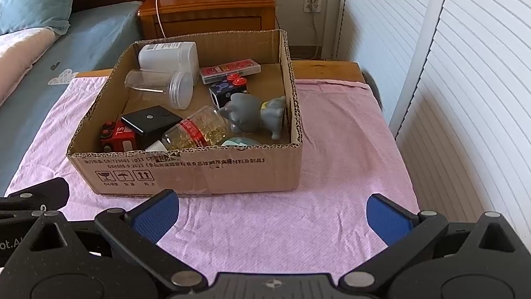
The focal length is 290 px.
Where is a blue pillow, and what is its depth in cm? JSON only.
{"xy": [44, 2], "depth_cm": 72.4}
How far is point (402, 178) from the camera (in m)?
0.329
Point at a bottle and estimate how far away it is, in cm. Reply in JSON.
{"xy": [205, 128], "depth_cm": 31.0}
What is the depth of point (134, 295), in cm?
4.7
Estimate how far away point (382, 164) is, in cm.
33.8
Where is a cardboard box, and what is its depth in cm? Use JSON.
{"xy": [269, 167], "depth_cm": 28.1}
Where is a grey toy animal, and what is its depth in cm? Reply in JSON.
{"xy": [245, 110], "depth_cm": 32.8}
